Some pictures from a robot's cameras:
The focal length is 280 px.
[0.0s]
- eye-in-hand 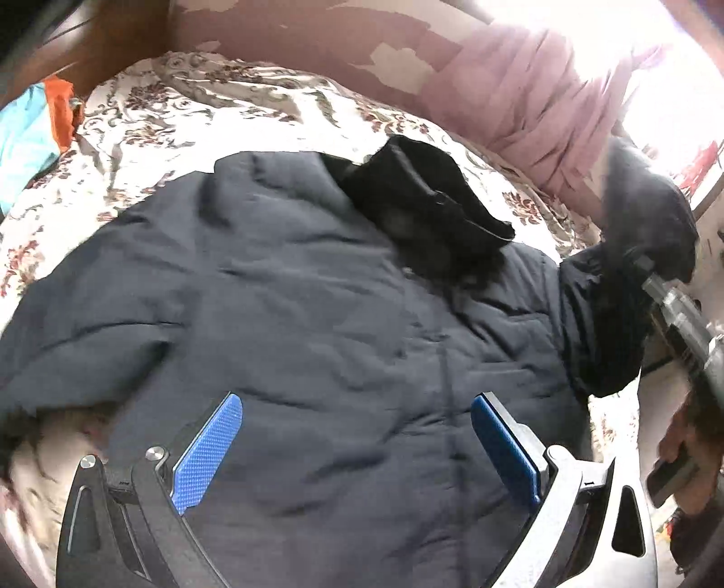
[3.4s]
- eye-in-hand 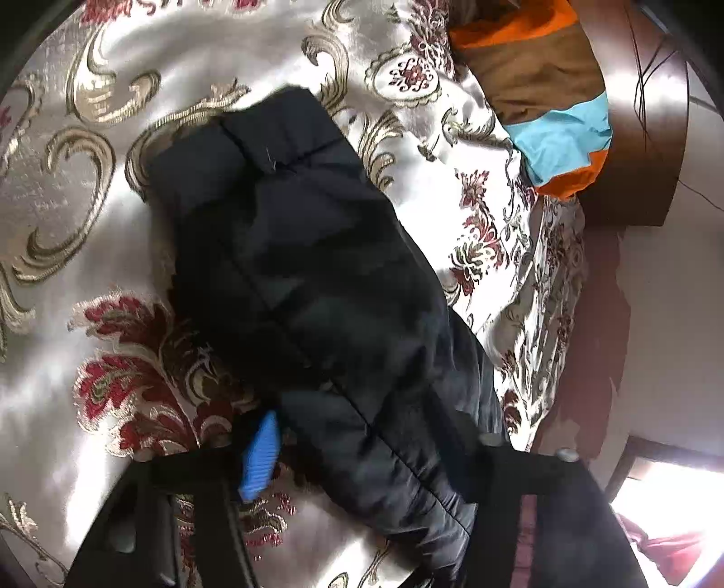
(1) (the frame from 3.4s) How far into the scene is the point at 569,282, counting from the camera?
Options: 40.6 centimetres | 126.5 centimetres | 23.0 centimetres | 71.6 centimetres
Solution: 71.6 centimetres
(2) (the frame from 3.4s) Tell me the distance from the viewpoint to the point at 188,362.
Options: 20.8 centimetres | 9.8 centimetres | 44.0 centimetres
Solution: 9.8 centimetres
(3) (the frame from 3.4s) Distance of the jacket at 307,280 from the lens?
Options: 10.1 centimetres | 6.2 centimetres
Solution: 10.1 centimetres
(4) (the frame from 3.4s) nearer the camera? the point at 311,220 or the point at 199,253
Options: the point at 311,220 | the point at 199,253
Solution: the point at 199,253
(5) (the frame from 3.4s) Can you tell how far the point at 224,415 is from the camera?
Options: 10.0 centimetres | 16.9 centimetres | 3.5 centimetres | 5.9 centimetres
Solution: 10.0 centimetres
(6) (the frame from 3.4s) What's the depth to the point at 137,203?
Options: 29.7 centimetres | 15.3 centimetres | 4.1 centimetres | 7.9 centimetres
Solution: 7.9 centimetres
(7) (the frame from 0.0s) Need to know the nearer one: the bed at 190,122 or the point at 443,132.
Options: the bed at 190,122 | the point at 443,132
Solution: the bed at 190,122
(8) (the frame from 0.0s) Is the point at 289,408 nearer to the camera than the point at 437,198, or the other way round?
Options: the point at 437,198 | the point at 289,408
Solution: the point at 289,408
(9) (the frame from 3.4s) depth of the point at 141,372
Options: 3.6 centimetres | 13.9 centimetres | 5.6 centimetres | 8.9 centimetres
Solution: 8.9 centimetres
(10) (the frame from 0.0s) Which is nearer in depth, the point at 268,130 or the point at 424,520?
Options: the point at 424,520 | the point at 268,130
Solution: the point at 424,520
